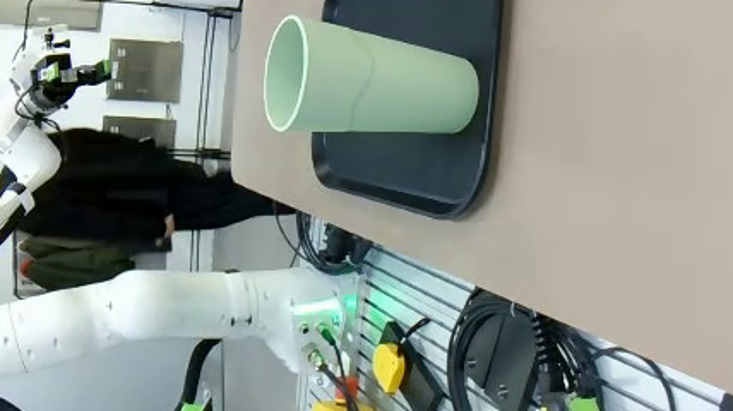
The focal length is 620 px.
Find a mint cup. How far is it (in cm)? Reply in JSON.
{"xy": [333, 77], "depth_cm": 42.0}
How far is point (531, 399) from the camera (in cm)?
64.1
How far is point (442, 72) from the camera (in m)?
0.478
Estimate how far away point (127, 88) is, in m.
3.829
